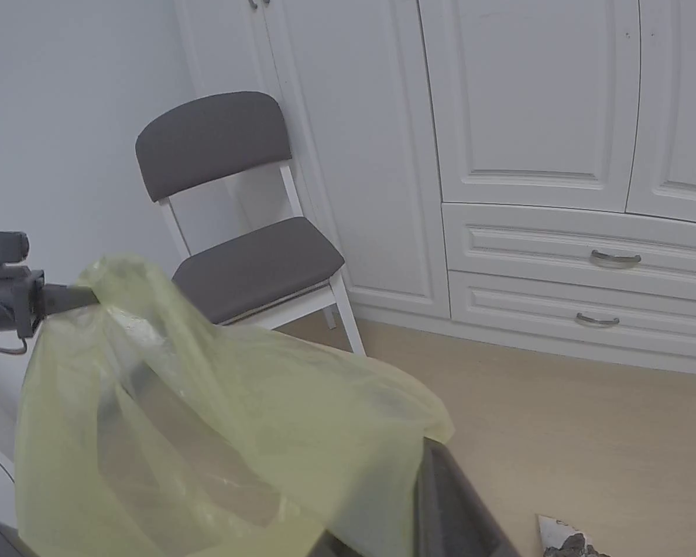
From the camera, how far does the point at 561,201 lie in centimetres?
50.7

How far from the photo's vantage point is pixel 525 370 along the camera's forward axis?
71.2 cm

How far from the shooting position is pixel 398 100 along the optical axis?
588 mm

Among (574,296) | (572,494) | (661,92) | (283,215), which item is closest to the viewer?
(661,92)

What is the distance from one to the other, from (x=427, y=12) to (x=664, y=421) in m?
1.05

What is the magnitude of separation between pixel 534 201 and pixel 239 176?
0.90 m

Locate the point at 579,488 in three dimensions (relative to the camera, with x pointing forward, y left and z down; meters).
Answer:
(0.422, -0.452, 0.433)

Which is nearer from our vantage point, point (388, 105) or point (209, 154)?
point (388, 105)

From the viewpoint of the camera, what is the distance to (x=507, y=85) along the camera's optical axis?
1.490 feet

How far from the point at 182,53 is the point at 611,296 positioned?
1.60m

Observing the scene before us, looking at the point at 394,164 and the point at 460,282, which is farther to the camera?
the point at 460,282

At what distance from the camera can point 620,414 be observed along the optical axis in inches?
19.82

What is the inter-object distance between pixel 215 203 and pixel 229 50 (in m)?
0.67

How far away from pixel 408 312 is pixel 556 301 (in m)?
0.44

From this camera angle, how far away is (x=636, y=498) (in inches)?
13.57

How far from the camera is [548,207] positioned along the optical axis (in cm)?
52.9

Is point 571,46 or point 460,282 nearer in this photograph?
point 571,46

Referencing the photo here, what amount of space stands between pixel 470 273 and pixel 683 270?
1.660ft

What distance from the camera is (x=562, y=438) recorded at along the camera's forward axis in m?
0.52

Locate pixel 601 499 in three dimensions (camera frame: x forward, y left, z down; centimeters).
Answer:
(38.2, -48.4, 45.0)

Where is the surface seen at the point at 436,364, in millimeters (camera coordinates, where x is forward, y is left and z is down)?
(831, -251, 248)

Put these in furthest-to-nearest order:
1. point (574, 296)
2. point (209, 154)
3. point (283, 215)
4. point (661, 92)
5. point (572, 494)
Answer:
point (283, 215) > point (209, 154) > point (574, 296) > point (572, 494) > point (661, 92)

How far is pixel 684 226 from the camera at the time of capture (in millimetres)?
361
